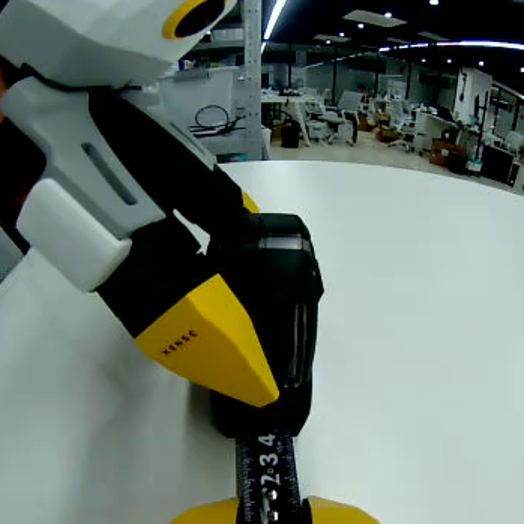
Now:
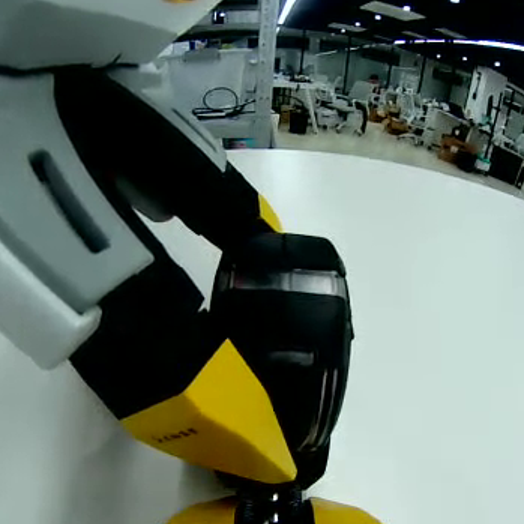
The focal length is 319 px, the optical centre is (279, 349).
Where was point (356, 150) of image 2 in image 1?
[348, 159]
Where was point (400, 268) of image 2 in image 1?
[380, 254]
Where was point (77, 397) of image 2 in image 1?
[92, 372]
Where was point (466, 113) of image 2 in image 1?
[454, 115]
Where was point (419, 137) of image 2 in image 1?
[410, 143]
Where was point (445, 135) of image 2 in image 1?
[435, 139]
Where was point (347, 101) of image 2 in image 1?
[337, 112]
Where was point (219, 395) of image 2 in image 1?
[214, 304]
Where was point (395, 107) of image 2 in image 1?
[384, 115]
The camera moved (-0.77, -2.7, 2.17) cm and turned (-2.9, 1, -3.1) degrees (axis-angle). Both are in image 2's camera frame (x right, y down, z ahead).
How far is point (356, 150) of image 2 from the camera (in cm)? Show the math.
Match in image 1: (348, 159)
Lens distortion: too large to triangulate
Depth by eye ≈ 297.1 cm
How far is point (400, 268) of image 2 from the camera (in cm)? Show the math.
Match in image 1: (380, 254)
Lens distortion: too large to triangulate
Depth by eye ≈ 24.2 cm
